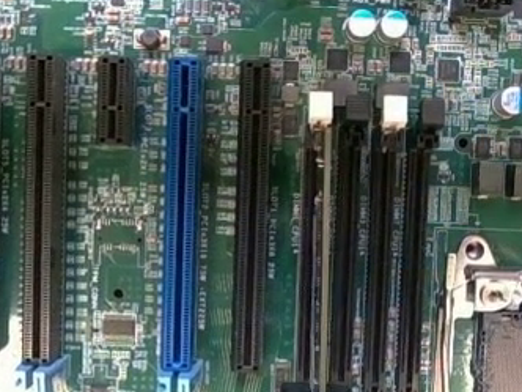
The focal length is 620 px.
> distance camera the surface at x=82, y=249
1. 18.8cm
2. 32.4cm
1
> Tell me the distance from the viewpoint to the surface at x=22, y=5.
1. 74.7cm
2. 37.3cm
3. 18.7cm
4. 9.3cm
3
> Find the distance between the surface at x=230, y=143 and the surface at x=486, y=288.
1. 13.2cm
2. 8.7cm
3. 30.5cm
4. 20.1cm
2
